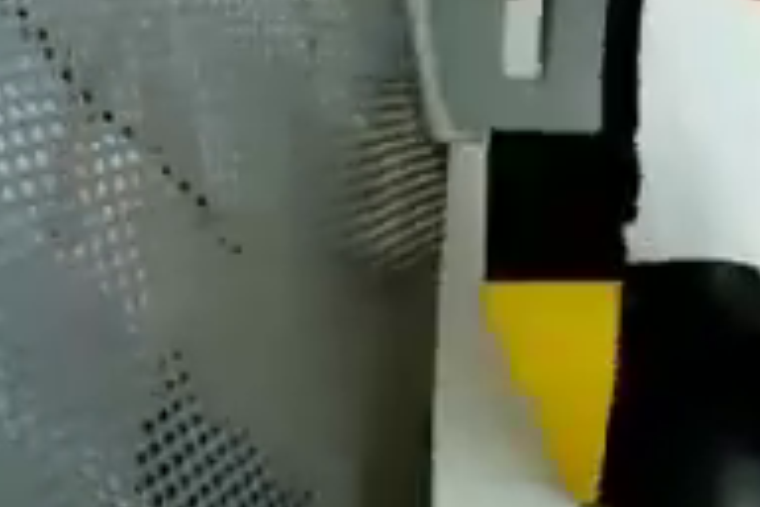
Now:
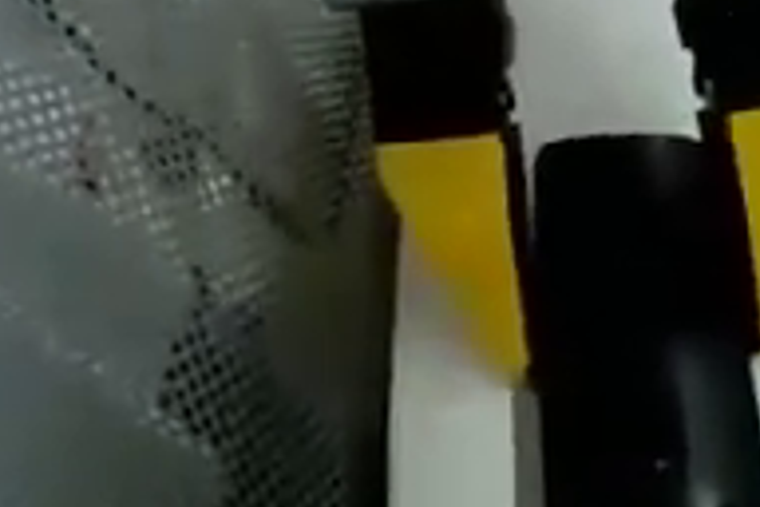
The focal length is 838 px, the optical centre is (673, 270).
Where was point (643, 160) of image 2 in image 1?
[712, 287]
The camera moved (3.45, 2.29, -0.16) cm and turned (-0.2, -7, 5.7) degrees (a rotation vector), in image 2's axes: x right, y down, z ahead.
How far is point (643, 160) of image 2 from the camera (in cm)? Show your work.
Same point in image 1: (712, 287)
Lens distortion: small
Corrected for the turn = (712, 287) rotated by (0.2, 7, -5.7) degrees = (817, 275)
Parallax in x = 817 - 643 = 174 px
Pixels from centre = 817 - 673 = 144 px
Depth = (focal length · move right - pixels from centre · move ahead) / parallax = (838 · 3.45 - 144 · (-0.16)) / 174 = (2891.1 - (-23.04)) / 174 = 2914.14 / 174 = 16.7 cm
